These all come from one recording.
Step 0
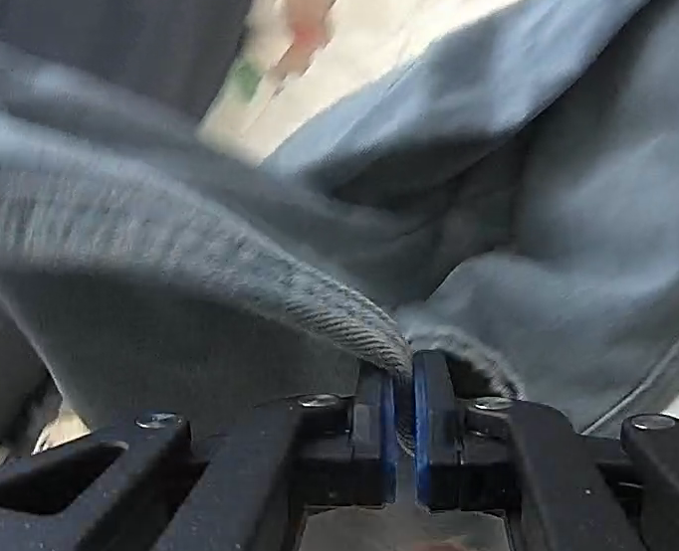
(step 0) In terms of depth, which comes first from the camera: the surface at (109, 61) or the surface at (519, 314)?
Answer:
The surface at (519, 314)
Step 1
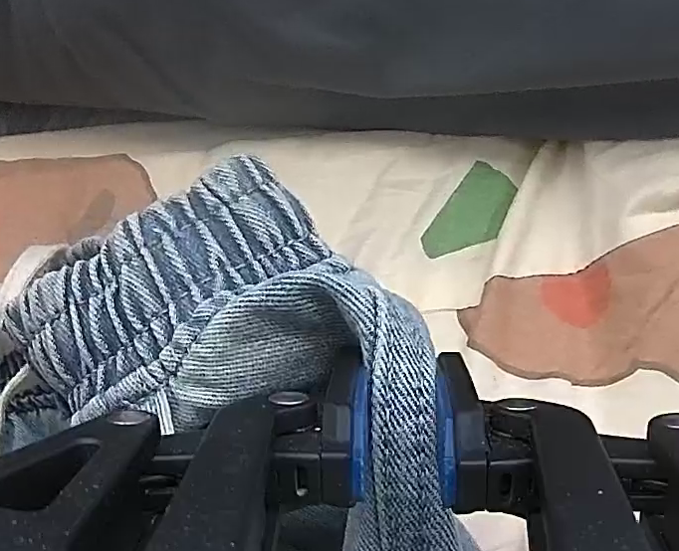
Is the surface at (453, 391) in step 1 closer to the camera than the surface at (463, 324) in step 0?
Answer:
Yes
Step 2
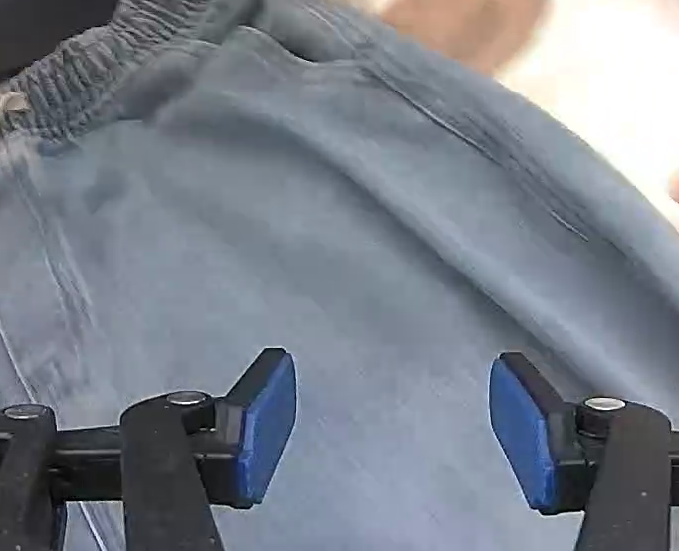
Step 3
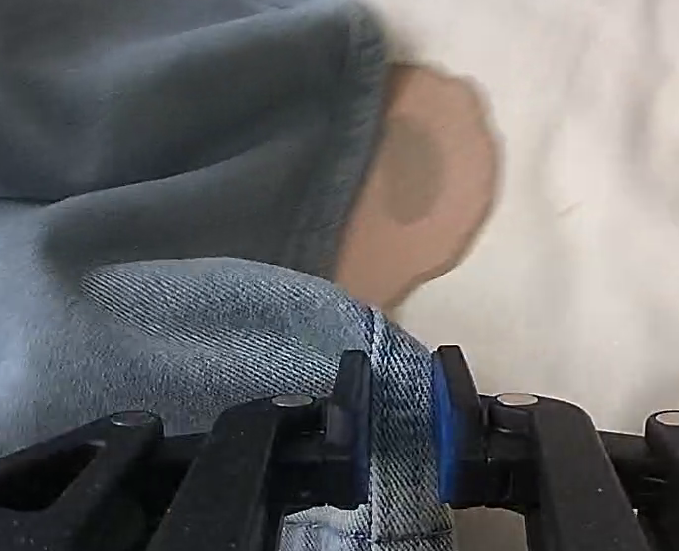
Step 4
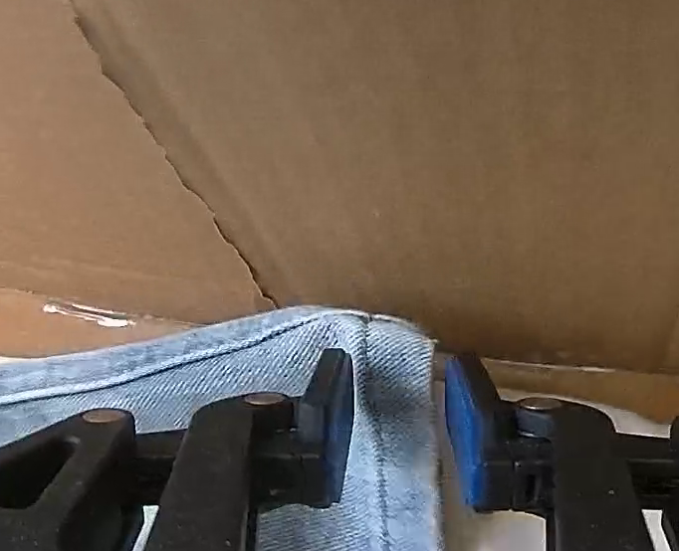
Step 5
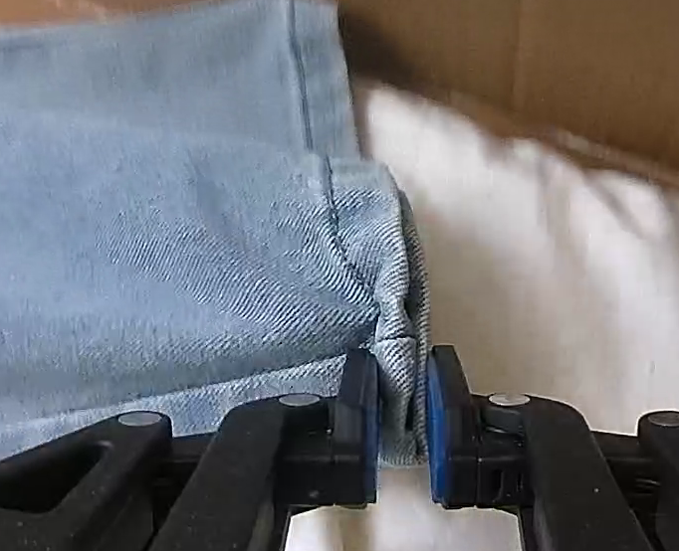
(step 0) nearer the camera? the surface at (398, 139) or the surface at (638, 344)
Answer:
The surface at (638, 344)
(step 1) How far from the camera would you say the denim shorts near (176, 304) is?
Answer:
15.2 cm
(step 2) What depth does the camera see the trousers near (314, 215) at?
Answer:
29.5 cm
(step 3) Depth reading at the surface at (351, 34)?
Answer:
23.6 cm
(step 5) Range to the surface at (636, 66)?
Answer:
23.0 cm
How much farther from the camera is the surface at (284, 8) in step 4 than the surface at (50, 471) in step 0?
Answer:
5.5 cm
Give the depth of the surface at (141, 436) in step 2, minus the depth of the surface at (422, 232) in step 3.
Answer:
-13.1 cm
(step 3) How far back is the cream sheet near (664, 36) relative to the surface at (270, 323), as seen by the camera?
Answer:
6.2 cm
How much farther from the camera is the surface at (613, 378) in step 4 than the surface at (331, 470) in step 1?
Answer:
10.6 cm
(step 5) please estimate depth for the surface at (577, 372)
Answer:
19.1 cm
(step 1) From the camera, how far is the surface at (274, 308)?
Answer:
14.1 cm
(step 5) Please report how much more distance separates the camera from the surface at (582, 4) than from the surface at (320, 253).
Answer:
5.5 cm
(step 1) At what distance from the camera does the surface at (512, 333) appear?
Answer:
30.2 cm
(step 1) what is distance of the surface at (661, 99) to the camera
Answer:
28.1 cm
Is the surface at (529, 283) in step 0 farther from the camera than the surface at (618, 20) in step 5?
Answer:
Yes
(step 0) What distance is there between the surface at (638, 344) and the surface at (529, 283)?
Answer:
6.5 cm
